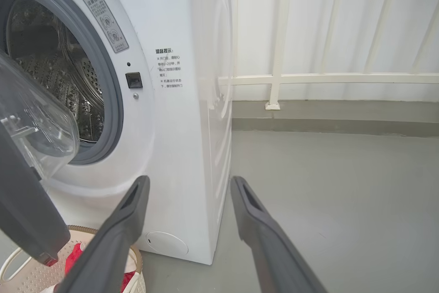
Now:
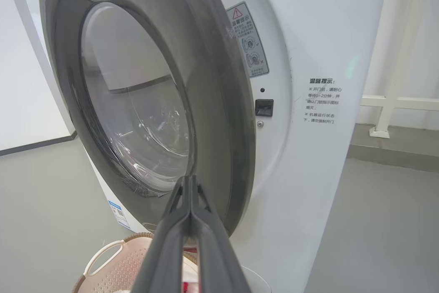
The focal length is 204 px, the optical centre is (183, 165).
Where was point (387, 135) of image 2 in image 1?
[278, 107]
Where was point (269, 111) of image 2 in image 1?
[139, 83]
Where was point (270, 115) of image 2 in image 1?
[141, 87]
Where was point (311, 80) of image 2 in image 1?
[156, 51]
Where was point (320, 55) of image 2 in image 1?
[157, 28]
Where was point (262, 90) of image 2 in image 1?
[128, 64]
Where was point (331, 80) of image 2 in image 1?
[171, 50]
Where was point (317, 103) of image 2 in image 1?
[166, 70]
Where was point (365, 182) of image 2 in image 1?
[264, 147]
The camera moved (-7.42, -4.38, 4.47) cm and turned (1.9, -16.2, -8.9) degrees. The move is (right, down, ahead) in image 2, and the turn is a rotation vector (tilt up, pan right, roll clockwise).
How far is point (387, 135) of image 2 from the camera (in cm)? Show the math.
Match in image 1: (278, 107)
Lens distortion: too large to triangulate
Depth by eye ≈ 92.9 cm
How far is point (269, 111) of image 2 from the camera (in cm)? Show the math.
Match in image 1: (139, 83)
Lens distortion: small
Corrected for the turn = (139, 83) rotated by (-1.9, 16.2, 8.9) degrees = (210, 90)
Parallax in x = 210 − 269 = -59 px
Pixels from centre = 210 − 183 = 27 px
Depth = (focal length × move right − pixels from centre × move ahead) ÷ parallax = (204 × (-7.42) − 27 × 4.47) ÷ (-59) = (-1513.68 − 120.69) ÷ (-59) = -1634.37 ÷ (-59) = 27.7 cm
